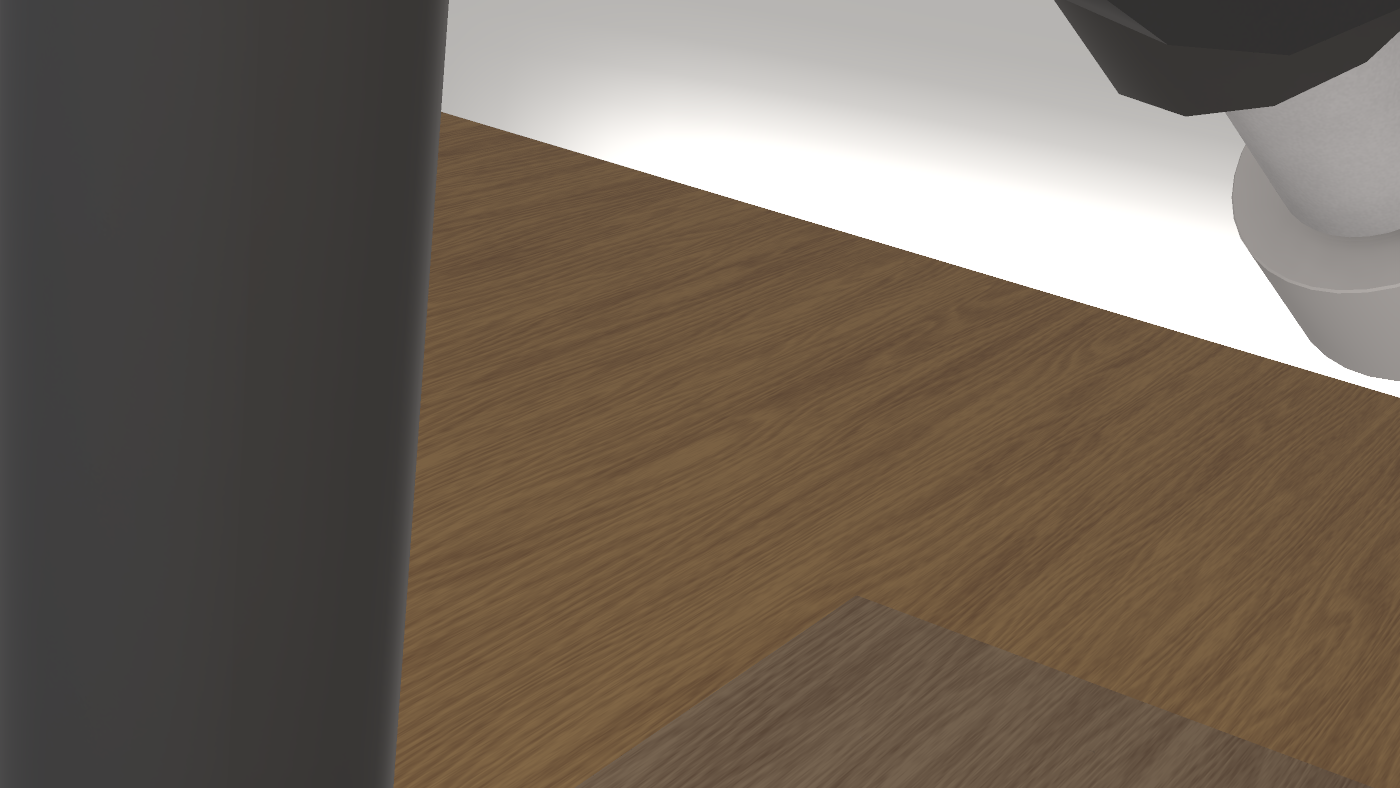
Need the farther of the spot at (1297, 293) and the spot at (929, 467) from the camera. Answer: spot at (929, 467)
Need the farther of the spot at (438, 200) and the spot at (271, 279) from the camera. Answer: spot at (438, 200)
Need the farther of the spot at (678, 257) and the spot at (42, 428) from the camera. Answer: spot at (678, 257)
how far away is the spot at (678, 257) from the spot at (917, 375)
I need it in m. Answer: 0.70
